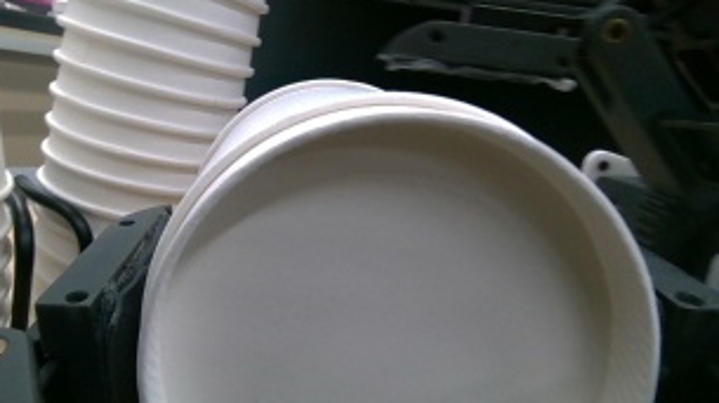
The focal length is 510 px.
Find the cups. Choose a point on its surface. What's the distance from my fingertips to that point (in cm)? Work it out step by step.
Where the fingertips would meet: pixel (342, 267), depth ~ 11.4 cm
Cups: pixel (397, 314), depth ~ 7.5 cm
Ahead = object depth - fingertip depth = 7.5 - 11.4 = -3.9 cm
Right of the fingertips ~ 0.5 cm
Down from the fingertips ~ 0.4 cm
Total distance = sqrt(ahead**2 + right**2 + down**2) = sqrt((-3.9)**2 + 0.5**2 + 0.4**2) = 4.0 cm
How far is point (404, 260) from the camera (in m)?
0.074
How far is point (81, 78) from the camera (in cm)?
20.6
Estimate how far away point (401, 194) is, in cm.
7.3
